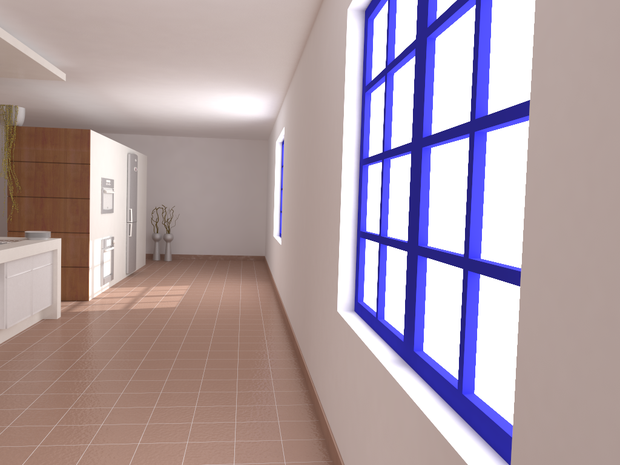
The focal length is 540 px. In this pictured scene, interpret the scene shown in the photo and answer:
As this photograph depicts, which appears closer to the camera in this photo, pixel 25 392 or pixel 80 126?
pixel 25 392

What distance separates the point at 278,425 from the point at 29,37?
12.0ft

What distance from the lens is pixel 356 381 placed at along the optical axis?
7.00 ft

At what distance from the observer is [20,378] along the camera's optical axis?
3588 millimetres

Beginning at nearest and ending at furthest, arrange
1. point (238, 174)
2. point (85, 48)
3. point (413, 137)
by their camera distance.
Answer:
point (413, 137) → point (85, 48) → point (238, 174)

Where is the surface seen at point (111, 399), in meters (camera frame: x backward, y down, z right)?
(-3.26, 1.01, -1.21)

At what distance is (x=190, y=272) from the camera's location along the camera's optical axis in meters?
9.10

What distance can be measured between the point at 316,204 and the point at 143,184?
686 centimetres

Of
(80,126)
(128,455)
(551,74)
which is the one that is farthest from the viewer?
(80,126)

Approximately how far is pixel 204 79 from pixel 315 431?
4.01 metres

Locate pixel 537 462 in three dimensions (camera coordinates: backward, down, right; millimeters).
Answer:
(-830, 355, 352)

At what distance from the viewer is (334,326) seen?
2.66 metres

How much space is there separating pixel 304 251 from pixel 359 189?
156cm

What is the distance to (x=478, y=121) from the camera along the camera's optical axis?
1278 millimetres

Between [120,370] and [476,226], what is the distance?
10.6ft

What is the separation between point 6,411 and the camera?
303 cm

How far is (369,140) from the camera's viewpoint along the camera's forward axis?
99.0 inches

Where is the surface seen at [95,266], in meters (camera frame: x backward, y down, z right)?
(-6.56, 0.42, -2.62)

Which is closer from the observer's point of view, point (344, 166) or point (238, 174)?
point (344, 166)

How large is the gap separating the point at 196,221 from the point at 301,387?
790 centimetres

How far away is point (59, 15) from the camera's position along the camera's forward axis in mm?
3796

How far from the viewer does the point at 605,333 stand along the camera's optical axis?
0.68 meters

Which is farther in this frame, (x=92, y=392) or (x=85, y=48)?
(x=85, y=48)
